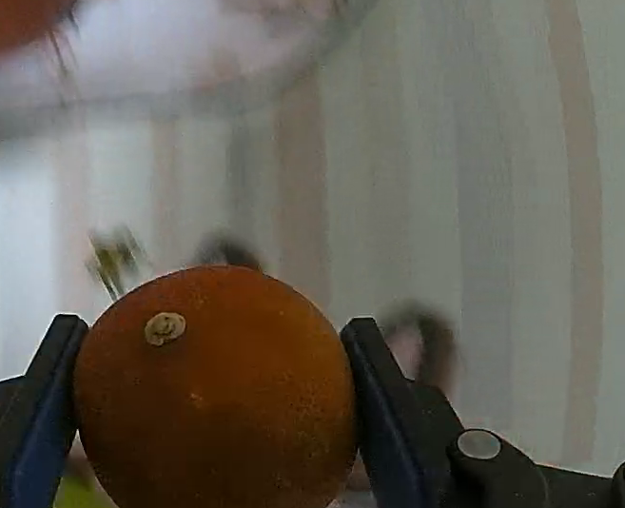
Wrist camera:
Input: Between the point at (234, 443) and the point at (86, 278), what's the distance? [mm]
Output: 132 millimeters.
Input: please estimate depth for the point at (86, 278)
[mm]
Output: 196 millimeters.
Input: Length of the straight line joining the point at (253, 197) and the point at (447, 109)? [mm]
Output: 69 millimeters.
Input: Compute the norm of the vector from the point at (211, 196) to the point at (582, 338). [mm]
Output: 134 millimeters.
